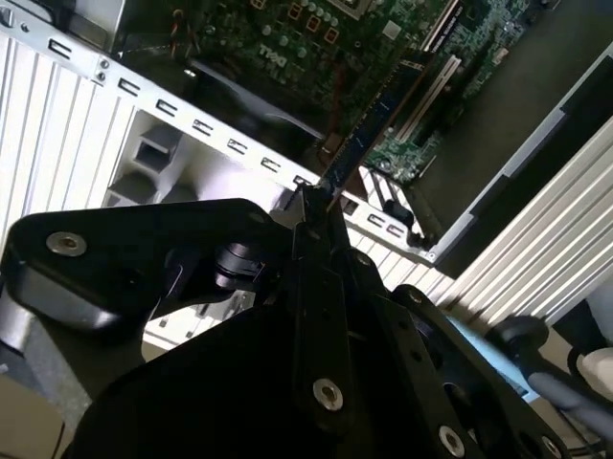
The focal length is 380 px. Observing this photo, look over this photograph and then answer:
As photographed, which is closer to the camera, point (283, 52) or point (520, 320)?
point (283, 52)

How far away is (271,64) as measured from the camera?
0.346 meters

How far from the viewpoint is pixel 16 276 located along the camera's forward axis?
0.214ft

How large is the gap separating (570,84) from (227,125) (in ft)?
0.685

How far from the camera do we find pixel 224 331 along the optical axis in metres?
0.078

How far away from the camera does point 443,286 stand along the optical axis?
0.475 metres

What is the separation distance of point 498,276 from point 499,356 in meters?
0.110

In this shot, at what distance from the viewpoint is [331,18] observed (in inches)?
12.79

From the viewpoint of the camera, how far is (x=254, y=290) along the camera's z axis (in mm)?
108

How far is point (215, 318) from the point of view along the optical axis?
0.503 metres

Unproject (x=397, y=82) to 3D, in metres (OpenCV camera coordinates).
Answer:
(0.036, -0.057, 0.147)

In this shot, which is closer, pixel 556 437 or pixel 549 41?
pixel 556 437

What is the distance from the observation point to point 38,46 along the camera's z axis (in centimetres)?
19.9

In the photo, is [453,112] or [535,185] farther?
[453,112]

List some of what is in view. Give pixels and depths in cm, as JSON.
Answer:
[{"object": "ram stick", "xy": [369, 125], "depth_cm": 15.1}, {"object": "motherboard", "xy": [316, 49], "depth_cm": 33.8}]

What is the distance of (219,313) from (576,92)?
432 millimetres

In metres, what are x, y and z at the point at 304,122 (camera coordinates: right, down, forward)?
(-0.001, -0.064, 0.229)

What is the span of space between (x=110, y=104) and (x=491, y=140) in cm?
35.4
